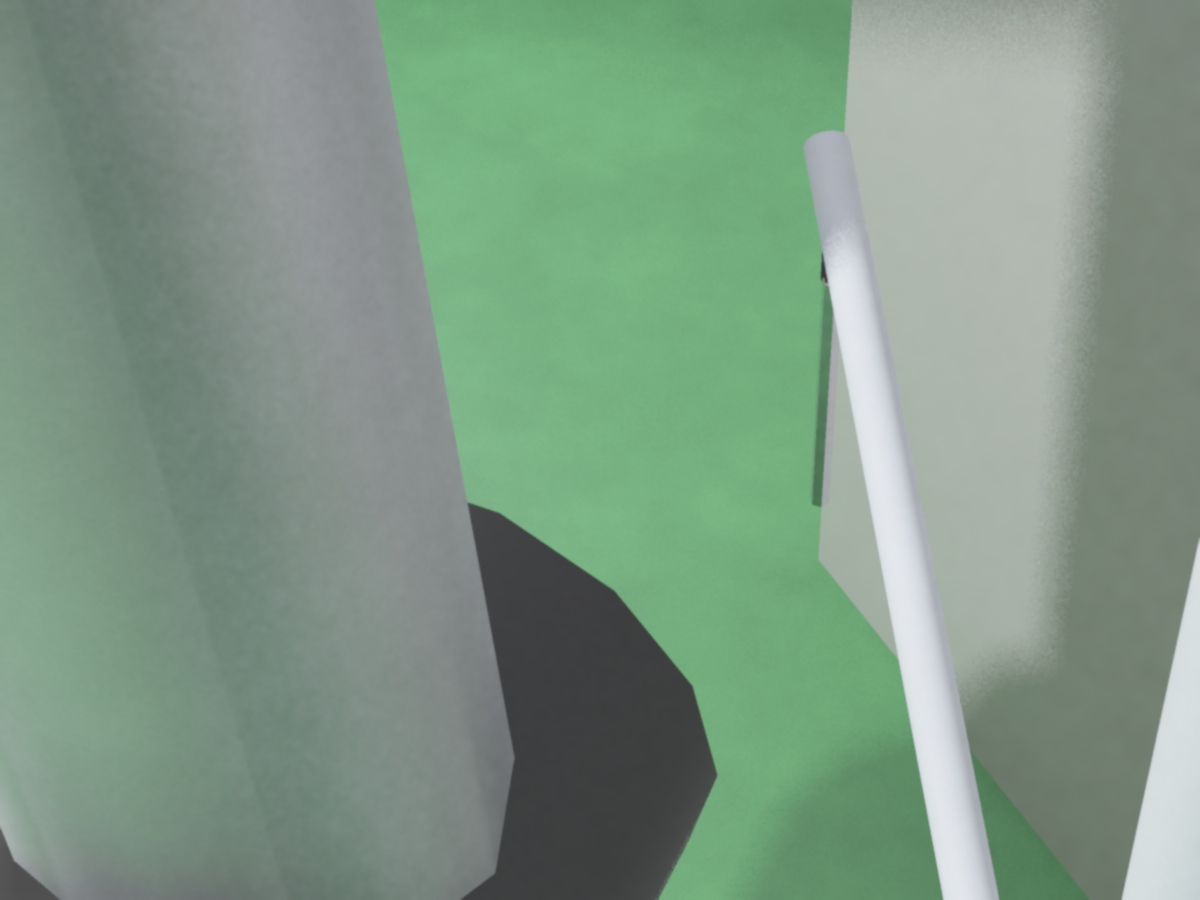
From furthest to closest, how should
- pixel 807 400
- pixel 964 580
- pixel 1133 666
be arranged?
pixel 807 400 → pixel 964 580 → pixel 1133 666

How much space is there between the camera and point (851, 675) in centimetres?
72.6

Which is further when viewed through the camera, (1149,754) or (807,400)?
(807,400)

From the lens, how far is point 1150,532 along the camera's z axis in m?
0.579

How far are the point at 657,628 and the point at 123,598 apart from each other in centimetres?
39.4

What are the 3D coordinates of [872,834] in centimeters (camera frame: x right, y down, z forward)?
(7.0, 9.9, 68.9)

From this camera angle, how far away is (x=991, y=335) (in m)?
0.612

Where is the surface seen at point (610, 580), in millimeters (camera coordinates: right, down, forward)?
(3, 37, 751)

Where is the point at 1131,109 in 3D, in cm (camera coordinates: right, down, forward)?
(10.5, -6.7, 52.5)

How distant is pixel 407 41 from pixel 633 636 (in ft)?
1.608

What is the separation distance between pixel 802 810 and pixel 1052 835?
0.211 feet

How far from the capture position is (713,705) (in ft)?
2.361

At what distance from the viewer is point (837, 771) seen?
0.704 m

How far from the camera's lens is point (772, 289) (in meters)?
0.833

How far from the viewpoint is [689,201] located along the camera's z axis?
2.829 feet

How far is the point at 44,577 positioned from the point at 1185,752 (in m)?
0.190

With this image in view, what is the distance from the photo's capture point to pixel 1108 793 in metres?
0.643

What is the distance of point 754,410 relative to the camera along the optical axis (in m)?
0.796

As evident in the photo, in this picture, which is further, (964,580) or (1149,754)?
(964,580)

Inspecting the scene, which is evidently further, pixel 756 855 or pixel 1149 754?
pixel 756 855

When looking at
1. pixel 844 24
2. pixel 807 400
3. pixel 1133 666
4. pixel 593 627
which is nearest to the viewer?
pixel 593 627

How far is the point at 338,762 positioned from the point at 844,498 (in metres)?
0.352

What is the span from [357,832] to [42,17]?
15.3cm
